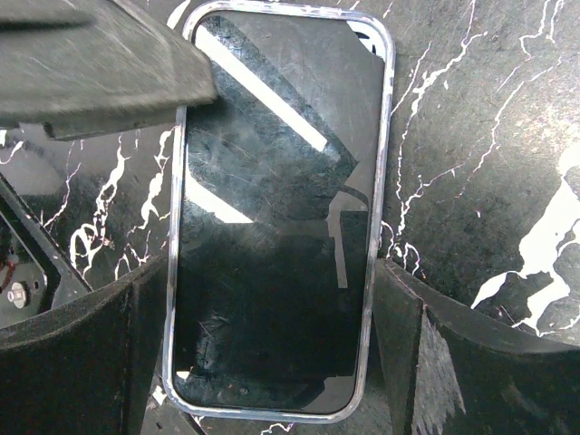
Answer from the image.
the phone case at column 381, row 145 distance from lens:
143 millimeters.
3D distance between pixel column 478, row 408 and pixel column 439, row 234:
83 millimeters.
pixel column 439, row 234 camera distance:
141 millimeters.
pixel column 187, row 199 depth:
143 millimeters.
spatial distance pixel column 187, row 199 to the phone case at column 381, row 145:
73 millimeters.
